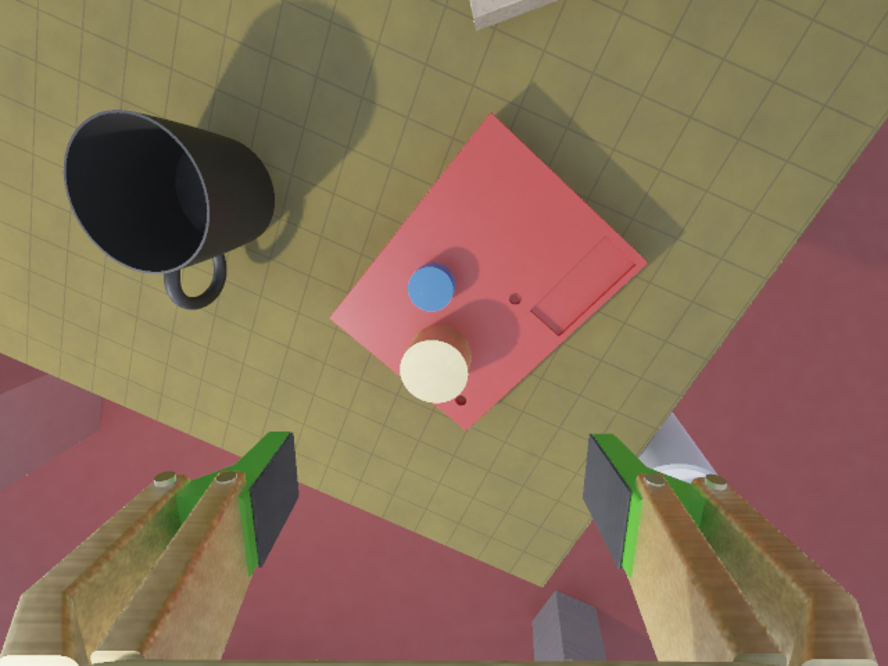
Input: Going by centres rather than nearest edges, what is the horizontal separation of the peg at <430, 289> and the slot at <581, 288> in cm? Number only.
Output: 11
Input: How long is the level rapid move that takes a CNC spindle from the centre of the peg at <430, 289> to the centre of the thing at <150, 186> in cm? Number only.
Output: 19
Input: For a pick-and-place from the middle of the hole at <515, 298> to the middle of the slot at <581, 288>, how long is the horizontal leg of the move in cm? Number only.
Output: 5
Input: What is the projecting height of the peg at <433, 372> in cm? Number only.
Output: 3
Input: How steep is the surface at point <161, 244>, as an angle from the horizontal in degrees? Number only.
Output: 86
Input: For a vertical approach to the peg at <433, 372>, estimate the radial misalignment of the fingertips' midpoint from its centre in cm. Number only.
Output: 6
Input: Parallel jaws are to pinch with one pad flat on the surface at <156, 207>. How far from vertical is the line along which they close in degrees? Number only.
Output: 85
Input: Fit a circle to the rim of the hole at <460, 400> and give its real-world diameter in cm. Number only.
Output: 1
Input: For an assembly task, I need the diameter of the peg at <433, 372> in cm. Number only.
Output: 5
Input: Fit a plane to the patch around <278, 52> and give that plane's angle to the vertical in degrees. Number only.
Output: 90
